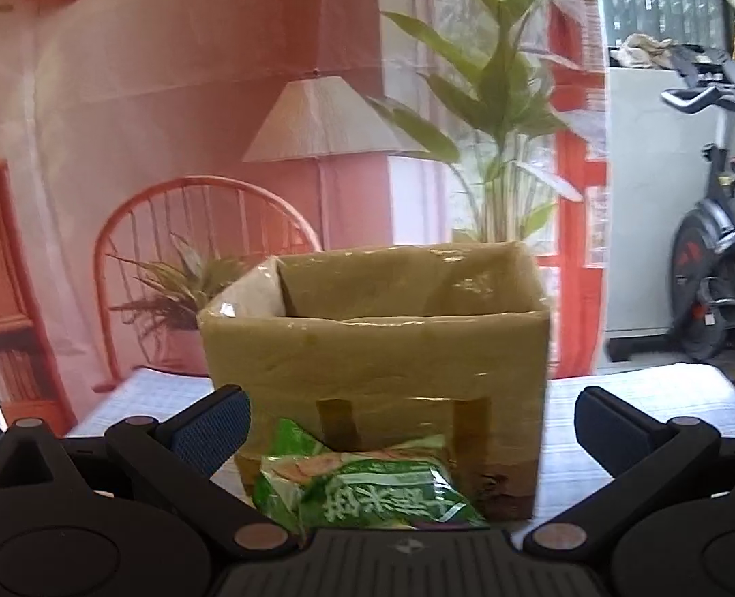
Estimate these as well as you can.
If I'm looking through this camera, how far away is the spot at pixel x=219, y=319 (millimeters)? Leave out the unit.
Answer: 430
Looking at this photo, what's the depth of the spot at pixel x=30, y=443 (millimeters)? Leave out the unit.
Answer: 75
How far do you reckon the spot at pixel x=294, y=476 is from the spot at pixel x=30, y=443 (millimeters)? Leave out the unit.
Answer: 291
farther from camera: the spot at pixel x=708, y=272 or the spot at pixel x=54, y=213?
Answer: spot at pixel x=708, y=272
